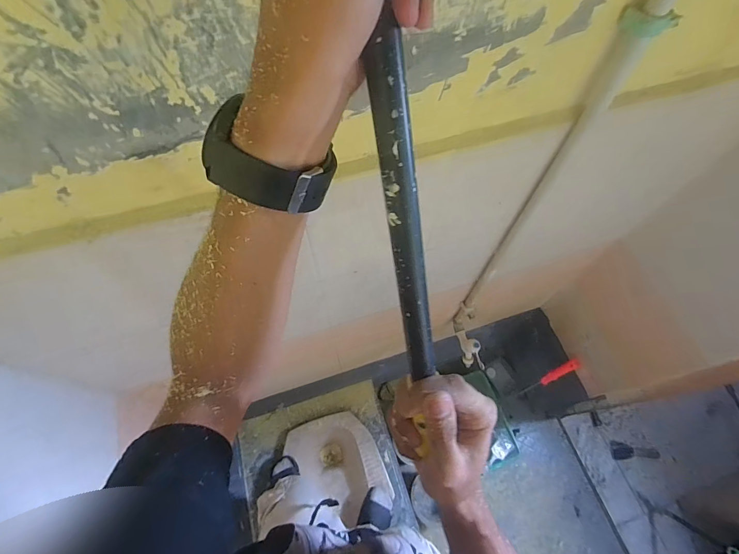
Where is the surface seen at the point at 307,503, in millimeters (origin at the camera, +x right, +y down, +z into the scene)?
(-127, 465, 757)

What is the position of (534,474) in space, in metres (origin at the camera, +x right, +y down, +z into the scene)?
(0.745, 0.895, 1.665)

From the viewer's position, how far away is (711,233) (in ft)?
2.527

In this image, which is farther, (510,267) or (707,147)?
(510,267)

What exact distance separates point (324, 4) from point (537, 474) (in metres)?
1.986

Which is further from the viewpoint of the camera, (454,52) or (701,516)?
(701,516)

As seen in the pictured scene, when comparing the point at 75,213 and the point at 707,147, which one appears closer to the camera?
the point at 75,213

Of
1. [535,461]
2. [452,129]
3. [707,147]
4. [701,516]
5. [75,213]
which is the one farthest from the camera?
[535,461]

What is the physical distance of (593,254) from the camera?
1067 mm

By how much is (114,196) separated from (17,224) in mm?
97

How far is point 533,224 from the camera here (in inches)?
46.16

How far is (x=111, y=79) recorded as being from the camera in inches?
10.80

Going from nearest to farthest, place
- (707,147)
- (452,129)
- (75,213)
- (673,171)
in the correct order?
(75,213)
(452,129)
(707,147)
(673,171)

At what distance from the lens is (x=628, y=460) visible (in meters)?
1.696

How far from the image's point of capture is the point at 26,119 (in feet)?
0.920

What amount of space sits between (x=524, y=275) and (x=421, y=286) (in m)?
1.191

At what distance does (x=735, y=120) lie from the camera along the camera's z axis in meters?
0.649

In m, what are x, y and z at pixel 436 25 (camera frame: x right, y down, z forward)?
(0.057, -0.216, 0.315)

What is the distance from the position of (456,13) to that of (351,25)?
0.231 metres

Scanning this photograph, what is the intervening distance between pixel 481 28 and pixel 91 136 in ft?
1.147

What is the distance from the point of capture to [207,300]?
0.233 m

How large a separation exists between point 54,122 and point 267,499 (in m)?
0.810

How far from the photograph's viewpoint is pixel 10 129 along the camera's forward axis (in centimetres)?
28.3
